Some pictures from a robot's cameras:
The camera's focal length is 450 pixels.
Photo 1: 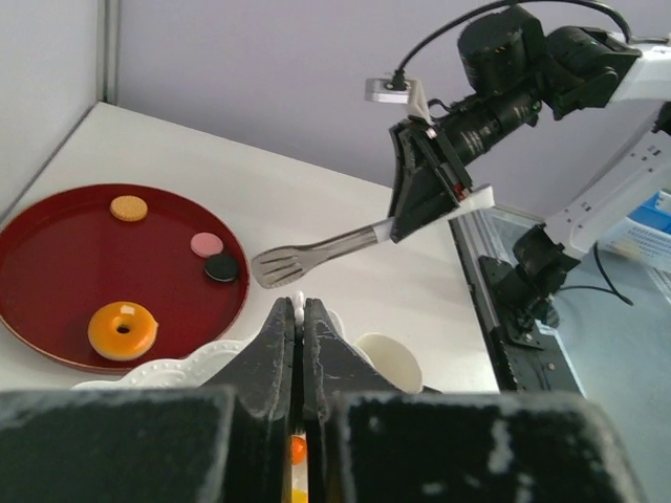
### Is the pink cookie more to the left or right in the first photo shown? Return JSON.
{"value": "left"}

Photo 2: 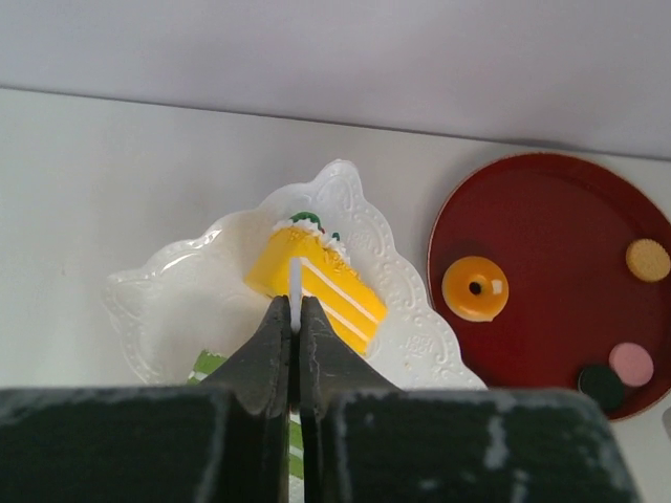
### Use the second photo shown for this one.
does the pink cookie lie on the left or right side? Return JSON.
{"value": "right"}

